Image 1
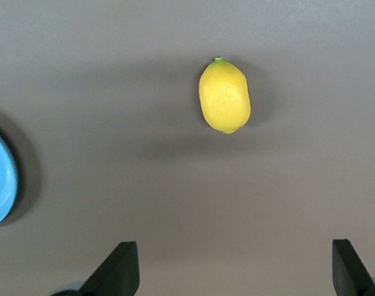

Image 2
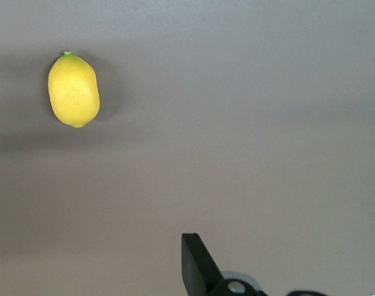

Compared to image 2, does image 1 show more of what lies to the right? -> no
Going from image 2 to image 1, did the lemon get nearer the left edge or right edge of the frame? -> right edge
